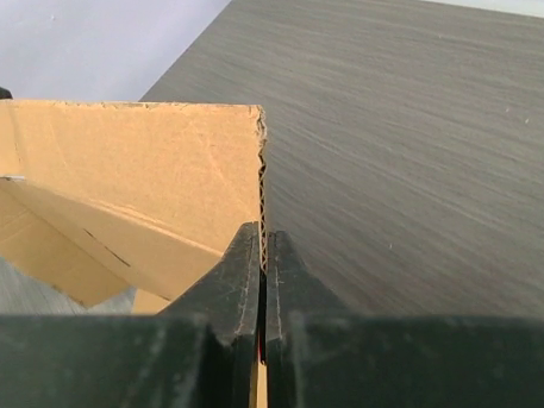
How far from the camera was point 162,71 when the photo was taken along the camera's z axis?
0.819m

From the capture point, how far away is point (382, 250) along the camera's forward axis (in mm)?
394

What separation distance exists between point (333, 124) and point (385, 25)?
146 mm

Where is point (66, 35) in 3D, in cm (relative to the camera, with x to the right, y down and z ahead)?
(-31.8, -26.1, 70.3)

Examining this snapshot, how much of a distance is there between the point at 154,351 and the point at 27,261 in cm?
46.2

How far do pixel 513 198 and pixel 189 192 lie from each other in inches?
11.10

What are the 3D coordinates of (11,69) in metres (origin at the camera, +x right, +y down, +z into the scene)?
(-0.391, -0.201, 0.684)

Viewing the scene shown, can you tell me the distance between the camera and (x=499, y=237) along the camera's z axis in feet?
1.148

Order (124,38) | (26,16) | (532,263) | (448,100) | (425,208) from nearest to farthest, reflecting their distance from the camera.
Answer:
1. (532,263)
2. (425,208)
3. (448,100)
4. (26,16)
5. (124,38)

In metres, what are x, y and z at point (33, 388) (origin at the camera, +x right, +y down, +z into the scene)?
(-0.016, 0.012, 0.032)

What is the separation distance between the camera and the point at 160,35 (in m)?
0.786

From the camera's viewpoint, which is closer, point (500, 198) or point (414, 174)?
point (500, 198)

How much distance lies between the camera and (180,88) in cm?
70.1

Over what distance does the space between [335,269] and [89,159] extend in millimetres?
240

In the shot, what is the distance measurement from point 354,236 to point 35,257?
0.974 feet

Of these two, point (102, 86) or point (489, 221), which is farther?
point (102, 86)

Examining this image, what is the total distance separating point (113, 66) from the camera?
76.5 centimetres

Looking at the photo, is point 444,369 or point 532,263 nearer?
point 444,369

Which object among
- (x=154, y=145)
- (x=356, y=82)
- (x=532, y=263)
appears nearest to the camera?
(x=154, y=145)

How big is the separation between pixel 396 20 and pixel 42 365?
57.0 centimetres

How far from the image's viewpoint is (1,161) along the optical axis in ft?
1.076

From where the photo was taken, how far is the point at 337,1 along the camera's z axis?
1.998 ft

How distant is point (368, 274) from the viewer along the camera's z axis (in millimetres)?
390
